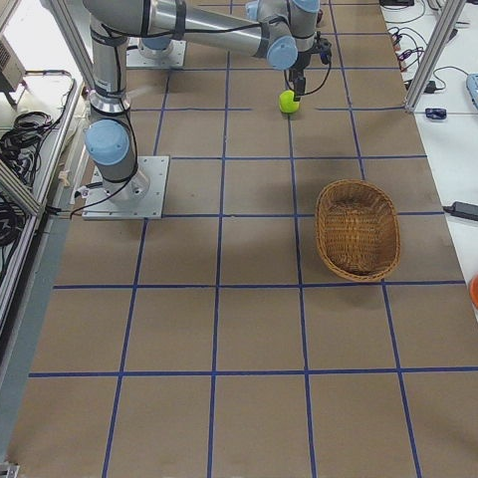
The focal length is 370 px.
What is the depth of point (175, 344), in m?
0.981
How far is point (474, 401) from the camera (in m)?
0.906
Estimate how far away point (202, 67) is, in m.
1.547
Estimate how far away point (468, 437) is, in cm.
86.8
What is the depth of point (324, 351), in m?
0.970
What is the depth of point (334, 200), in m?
1.182
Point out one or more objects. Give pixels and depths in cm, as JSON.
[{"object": "black power adapter", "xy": [473, 212], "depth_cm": 125.3}, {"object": "small blue device", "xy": [432, 113], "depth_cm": 149.2}, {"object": "wicker basket", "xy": [358, 229], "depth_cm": 112.8}, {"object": "aluminium frame post", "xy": [447, 20], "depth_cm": 110.3}]
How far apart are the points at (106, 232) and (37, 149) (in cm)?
140.0
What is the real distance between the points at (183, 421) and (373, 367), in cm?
49.5
